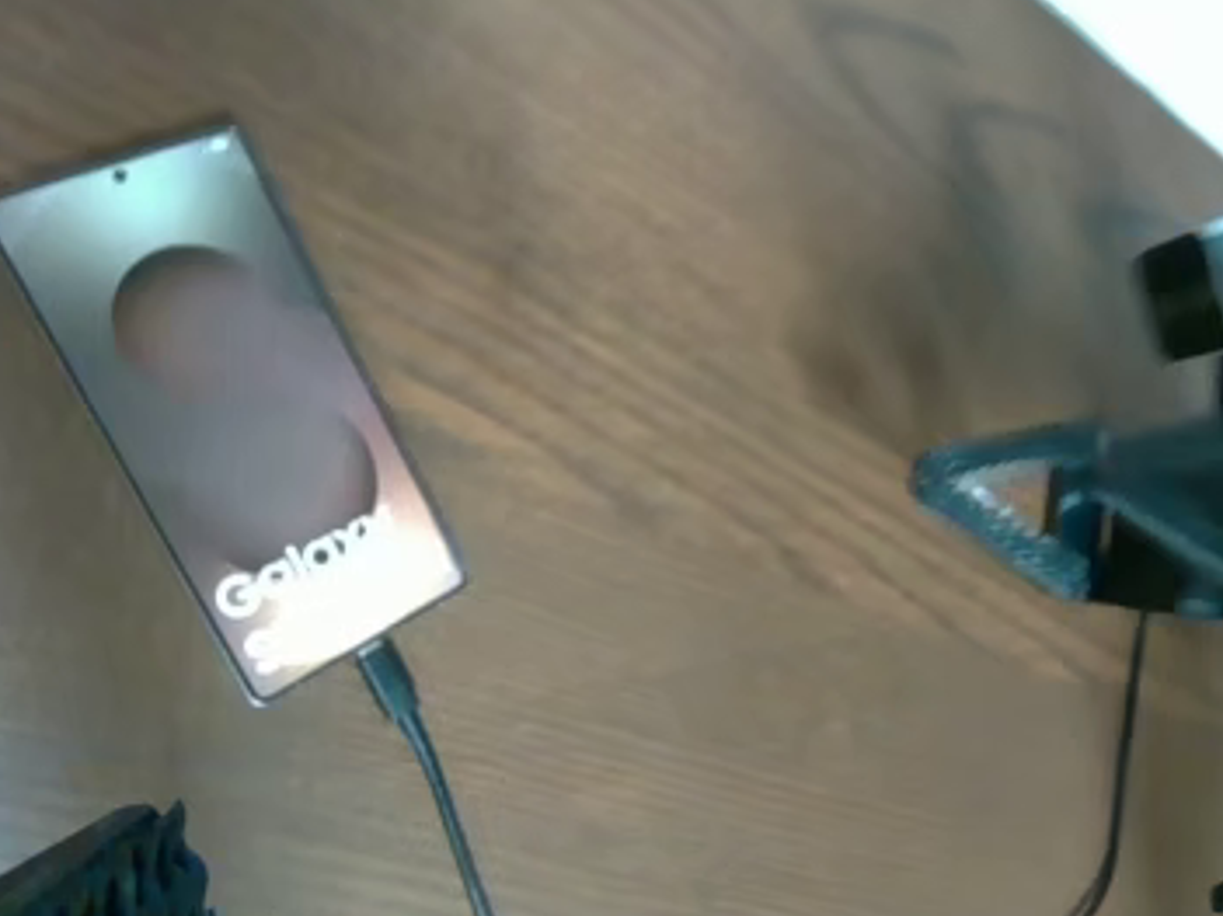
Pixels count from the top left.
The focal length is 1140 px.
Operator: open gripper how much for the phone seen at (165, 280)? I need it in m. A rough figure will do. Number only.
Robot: 0.07
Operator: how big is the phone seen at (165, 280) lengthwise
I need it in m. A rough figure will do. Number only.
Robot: 0.16
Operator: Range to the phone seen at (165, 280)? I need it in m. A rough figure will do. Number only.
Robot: 0.33
